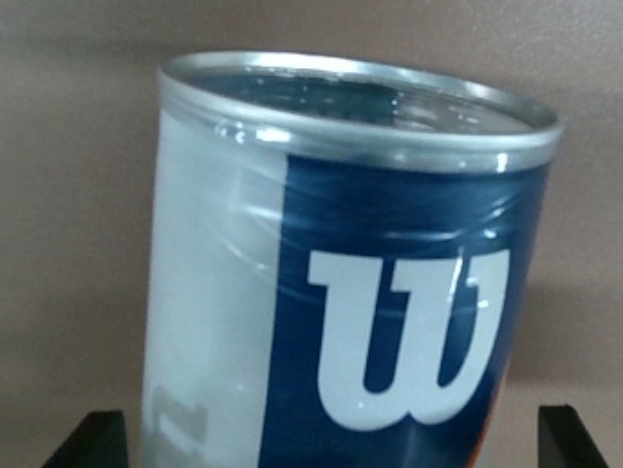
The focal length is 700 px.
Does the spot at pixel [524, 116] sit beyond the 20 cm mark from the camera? nope
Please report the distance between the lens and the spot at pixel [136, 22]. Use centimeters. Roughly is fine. approx. 17 cm
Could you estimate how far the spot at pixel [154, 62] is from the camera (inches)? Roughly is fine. approx. 7 in
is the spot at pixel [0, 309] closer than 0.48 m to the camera yep
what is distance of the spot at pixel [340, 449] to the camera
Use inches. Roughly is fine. approx. 5 in
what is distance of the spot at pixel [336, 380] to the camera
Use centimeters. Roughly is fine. approx. 11 cm
